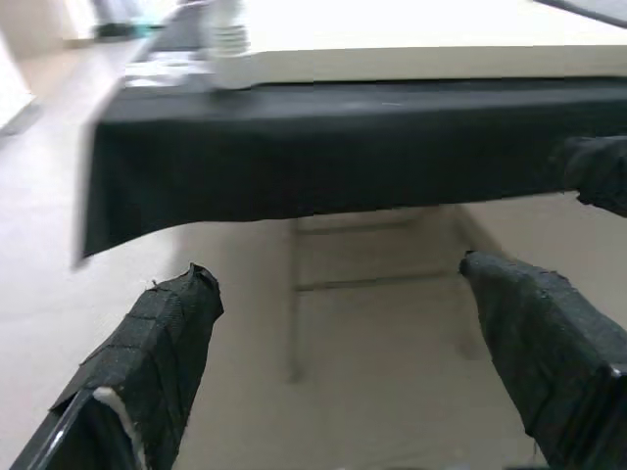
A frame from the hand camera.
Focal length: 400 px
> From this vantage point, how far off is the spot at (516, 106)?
From where the picture was taken, the spot at (516, 106) is about 396 mm away.
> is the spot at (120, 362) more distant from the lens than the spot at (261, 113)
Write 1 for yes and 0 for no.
0
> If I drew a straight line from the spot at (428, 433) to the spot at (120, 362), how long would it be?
A straight line from the spot at (428, 433) to the spot at (120, 362) would be 932 mm long.
